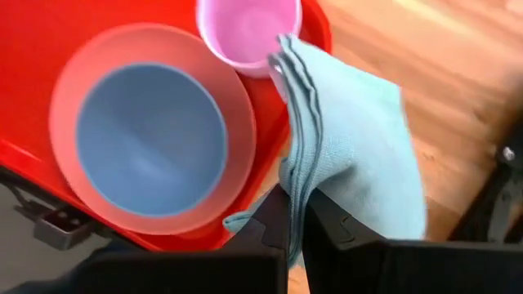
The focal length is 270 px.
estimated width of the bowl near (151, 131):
6.1 inches
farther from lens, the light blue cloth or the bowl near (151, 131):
the bowl
